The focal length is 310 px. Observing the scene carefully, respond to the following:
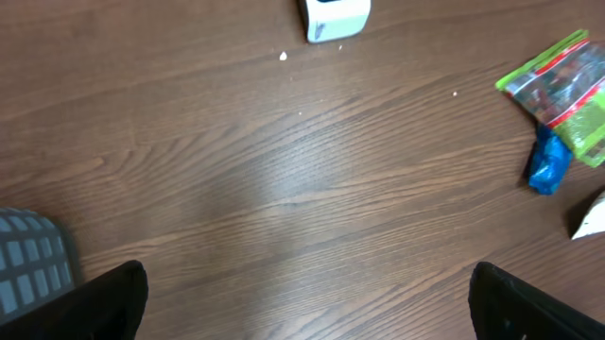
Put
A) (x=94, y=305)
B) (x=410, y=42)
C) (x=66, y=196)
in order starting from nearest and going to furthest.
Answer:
(x=94, y=305) < (x=66, y=196) < (x=410, y=42)

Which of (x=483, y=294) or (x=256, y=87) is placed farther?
(x=256, y=87)

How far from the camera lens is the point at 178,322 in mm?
408

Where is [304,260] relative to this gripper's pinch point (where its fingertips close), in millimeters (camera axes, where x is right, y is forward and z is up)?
(3, 340, -93)

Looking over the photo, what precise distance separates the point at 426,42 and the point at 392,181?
0.760 ft

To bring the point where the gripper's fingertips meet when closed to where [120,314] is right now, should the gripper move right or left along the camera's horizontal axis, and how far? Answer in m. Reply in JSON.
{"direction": "left", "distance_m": 0.049}

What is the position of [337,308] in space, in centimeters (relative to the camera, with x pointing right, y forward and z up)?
(4.9, 43.4, -19.5)

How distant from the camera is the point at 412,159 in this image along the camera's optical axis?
0.468 meters

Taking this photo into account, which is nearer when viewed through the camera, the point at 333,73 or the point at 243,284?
the point at 243,284

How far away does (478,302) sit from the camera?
3.30 inches

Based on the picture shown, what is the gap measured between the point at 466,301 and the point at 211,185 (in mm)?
383

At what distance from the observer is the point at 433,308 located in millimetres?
451

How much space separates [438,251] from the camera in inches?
18.09

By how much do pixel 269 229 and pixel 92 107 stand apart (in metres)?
0.298

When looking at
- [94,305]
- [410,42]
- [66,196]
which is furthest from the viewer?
[410,42]

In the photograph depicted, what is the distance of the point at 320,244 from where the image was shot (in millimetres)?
440

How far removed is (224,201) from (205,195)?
0.089 feet

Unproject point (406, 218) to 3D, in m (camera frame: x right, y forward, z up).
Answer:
(0.154, 0.458, -0.071)

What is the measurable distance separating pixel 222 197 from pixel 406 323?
321 mm

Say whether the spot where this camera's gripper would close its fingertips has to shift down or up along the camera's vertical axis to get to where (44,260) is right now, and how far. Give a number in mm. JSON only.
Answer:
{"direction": "down", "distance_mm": 60}

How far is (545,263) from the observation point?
1.570 ft

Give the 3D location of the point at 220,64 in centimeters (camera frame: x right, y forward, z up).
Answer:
(-12.1, 44.6, 15.5)

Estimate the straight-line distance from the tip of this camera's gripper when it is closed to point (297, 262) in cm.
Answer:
35.2

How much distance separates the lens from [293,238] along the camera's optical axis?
0.436 meters

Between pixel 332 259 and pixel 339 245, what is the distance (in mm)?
23

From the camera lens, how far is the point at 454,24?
0.497 m

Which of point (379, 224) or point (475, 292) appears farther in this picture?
point (379, 224)
